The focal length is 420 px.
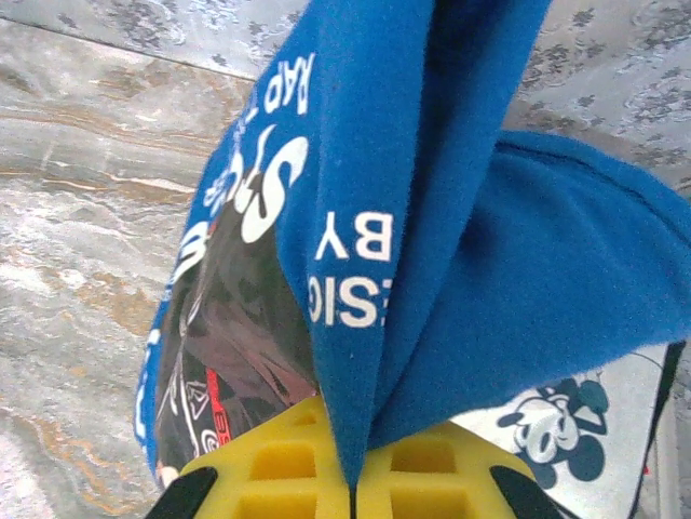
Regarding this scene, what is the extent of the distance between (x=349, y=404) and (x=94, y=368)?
0.293m

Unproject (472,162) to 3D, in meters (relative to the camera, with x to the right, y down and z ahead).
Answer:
(0.019, -0.015, 0.064)

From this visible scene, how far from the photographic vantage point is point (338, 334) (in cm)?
6.0

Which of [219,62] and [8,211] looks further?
[219,62]

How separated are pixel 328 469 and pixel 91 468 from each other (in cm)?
29.1

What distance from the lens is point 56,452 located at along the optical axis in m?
0.274

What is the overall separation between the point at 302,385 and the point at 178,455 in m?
0.069

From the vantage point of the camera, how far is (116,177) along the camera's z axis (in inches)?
12.58

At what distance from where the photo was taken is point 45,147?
31.3 centimetres

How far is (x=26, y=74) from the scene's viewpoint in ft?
1.056

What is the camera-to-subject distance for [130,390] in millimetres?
291

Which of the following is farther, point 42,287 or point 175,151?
point 175,151

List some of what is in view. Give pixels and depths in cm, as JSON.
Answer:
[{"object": "white cartoon panel", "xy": [561, 427], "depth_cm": 25.3}]

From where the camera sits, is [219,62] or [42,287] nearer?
[42,287]

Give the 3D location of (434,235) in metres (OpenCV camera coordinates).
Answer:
(0.013, -0.004, 0.064)

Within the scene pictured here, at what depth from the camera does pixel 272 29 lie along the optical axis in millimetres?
303

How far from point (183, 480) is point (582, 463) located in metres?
0.271

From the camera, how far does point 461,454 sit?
6.6 centimetres
